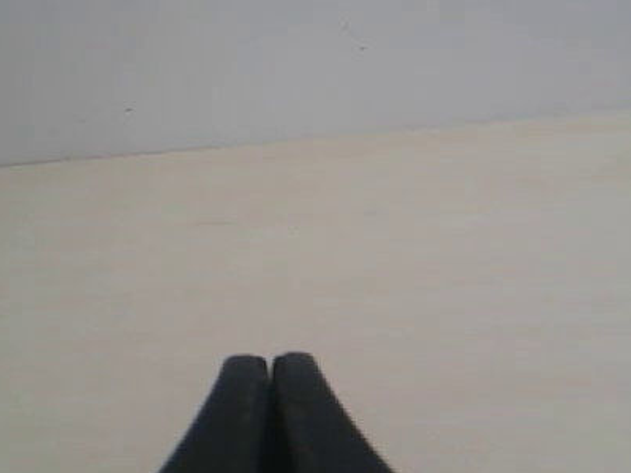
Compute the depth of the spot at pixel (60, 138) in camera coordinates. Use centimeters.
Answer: About 69.2 centimeters
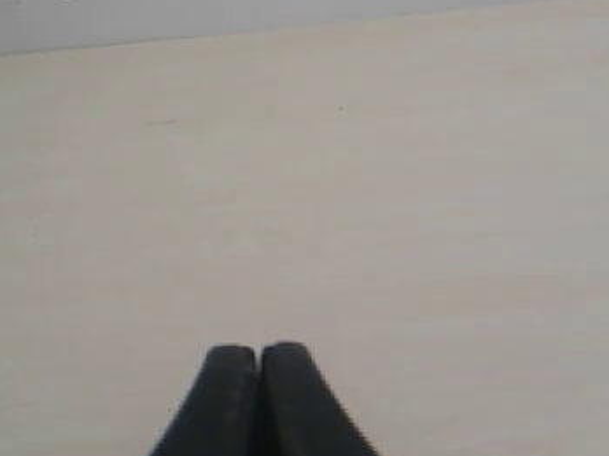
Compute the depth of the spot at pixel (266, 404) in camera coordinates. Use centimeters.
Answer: About 10.0 centimeters
